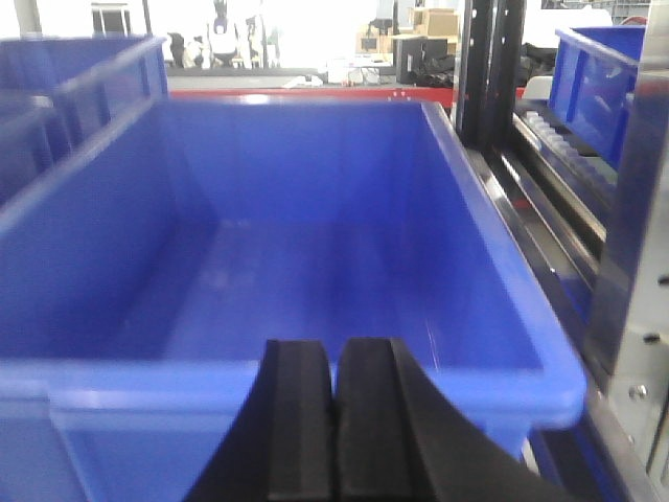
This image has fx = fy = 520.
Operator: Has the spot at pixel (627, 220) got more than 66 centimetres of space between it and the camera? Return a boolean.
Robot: False
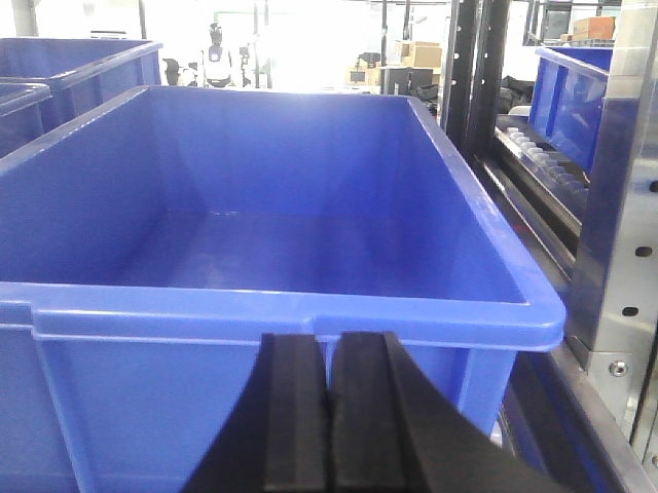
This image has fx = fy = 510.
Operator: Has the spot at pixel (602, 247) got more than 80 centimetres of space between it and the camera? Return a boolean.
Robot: False
